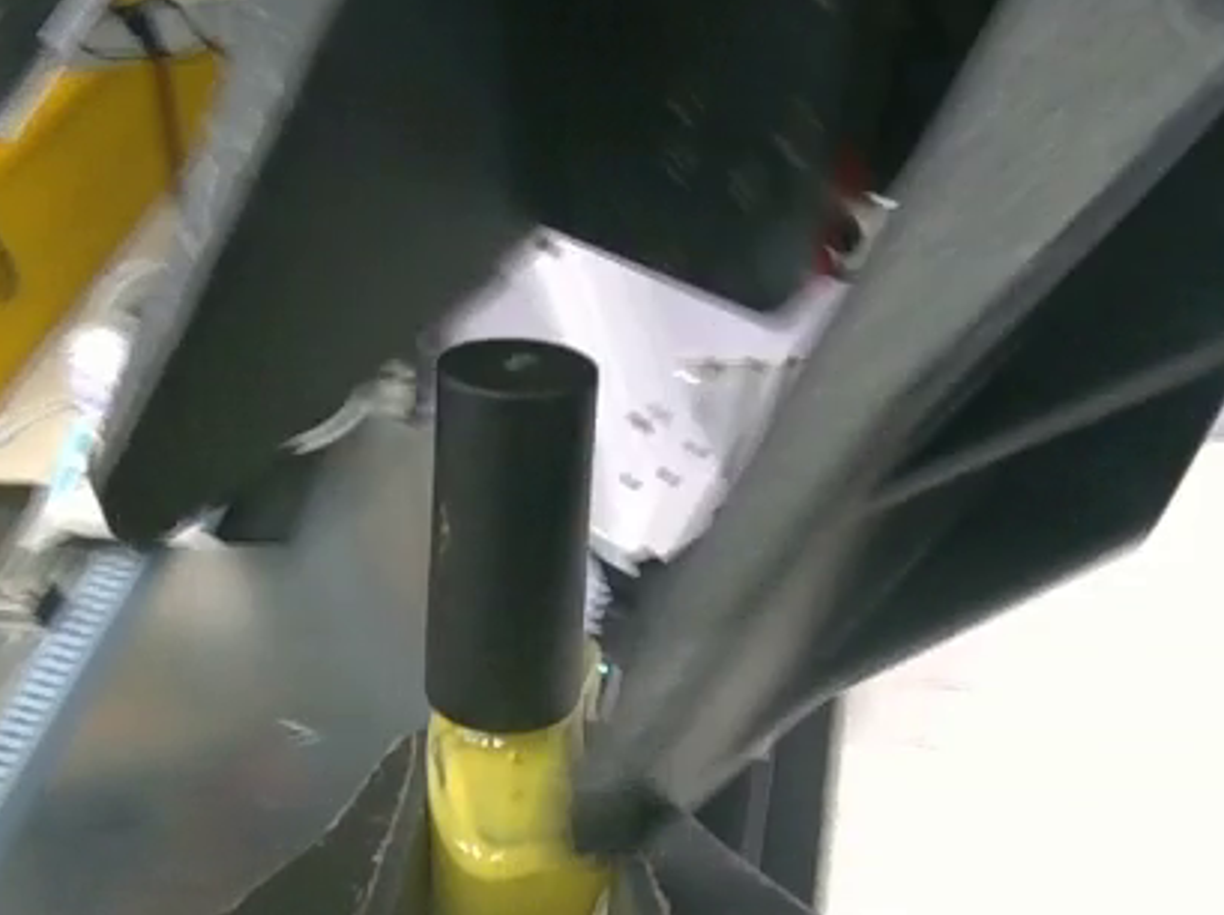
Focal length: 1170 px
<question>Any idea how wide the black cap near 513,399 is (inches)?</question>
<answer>0.6 inches.</answer>
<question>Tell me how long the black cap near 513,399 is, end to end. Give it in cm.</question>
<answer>3.6 centimetres.</answer>
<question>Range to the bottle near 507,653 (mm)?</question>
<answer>108 millimetres.</answer>
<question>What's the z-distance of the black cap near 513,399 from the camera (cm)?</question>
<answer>9.8 centimetres.</answer>
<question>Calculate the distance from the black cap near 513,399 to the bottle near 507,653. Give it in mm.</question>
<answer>24 millimetres.</answer>
